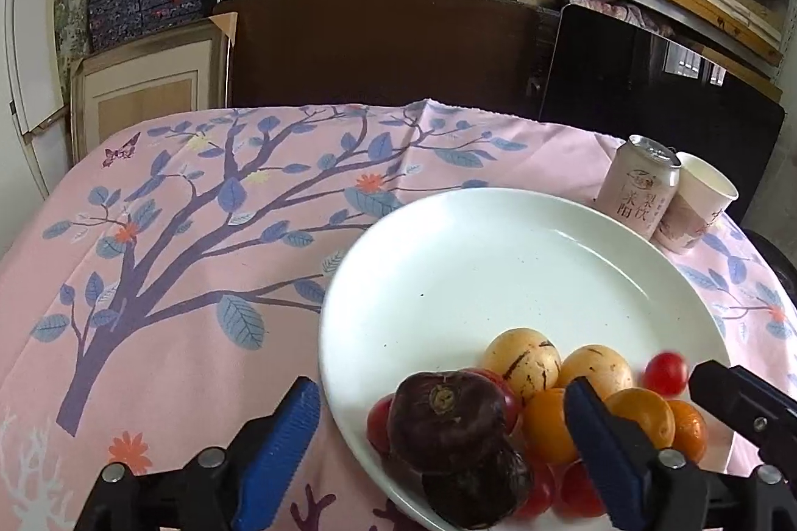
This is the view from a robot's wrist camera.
<question>If the frame were rotated by one half-turn, where would the orange at (640,405) sit relative to the dark passion fruit at (447,416), left or right? Format: JSON</question>
<answer>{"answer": "left"}</answer>
<question>If I flick the orange at (640,405) sideways toward whichever left-or-right border of the image is closest, does it go left or right? Format: JSON</question>
<answer>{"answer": "right"}</answer>
